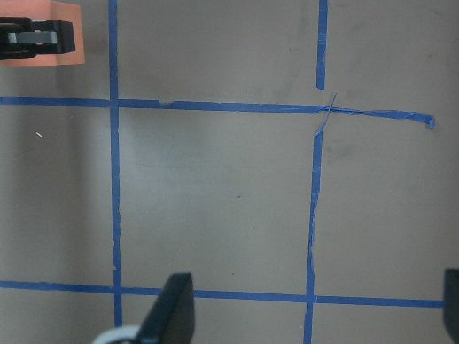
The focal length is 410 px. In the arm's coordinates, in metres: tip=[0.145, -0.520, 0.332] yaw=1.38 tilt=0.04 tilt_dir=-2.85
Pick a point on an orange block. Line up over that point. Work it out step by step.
Orange block: pixel (34, 9)
Spot straight below the gripper: (302, 160)
Error right in the picture ≈ -0.239 m
Error up in the picture ≈ 0.160 m
Picture right, in the arm's axes = (cos(yaw), sin(yaw)) = (cos(1.38), sin(1.38)) = (0.190, 0.982)
Picture up, in the arm's axes = (-sin(yaw), cos(yaw)) = (-0.982, 0.190)
Move = error right × picture right + error up × picture up = -0.239 × (0.190, 0.982) + 0.160 × (-0.982, 0.190) = (-0.203, -0.204) m
Target = tip + move = (0.145, -0.520) + (-0.203, -0.204) = (-0.058, -0.724) m
Distance to move = √((-0.203)² + (-0.204)²) = 0.288 m
Lined up already (within 0.02 m)? 0.288 ≥ 0.02, so no
